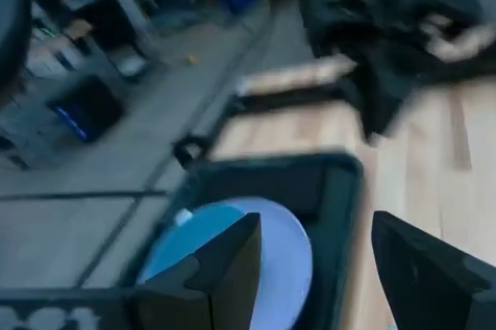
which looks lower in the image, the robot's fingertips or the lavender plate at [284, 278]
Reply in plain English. The lavender plate at [284, 278] is lower in the image.
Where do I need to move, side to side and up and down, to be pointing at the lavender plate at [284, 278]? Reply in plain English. Needs 1.6 cm left and 21.9 cm down to point at the lavender plate at [284, 278].
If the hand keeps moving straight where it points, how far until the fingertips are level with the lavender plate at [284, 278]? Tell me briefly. Roughly 25.5 cm ahead of the tips.
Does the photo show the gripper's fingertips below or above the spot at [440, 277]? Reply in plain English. The gripper's fingertips appear above the spot at [440, 277] in the photo.
